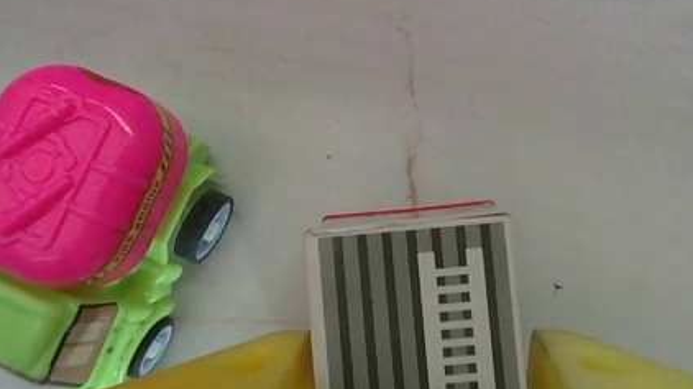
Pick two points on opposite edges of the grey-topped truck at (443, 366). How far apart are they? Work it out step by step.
Actual size ≈ 2.6 cm
Opposite edges: (316, 376), (524, 361)
Size in the image = sqrt((524 - 316)^2 + (376 - 361)^2) = 209 px
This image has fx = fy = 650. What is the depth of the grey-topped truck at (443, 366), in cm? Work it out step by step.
Distance from the camera = focal length * actual size / size in the image = 650 * 2.6 / 209 = 8.1 cm
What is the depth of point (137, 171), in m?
0.088
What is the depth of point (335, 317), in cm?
8.0
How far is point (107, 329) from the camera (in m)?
0.097
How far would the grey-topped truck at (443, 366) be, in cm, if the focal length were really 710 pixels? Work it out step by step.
Distance from the camera = focal length * actual size / size in the image = 710 * 2.6 / 209 = 8.8 cm
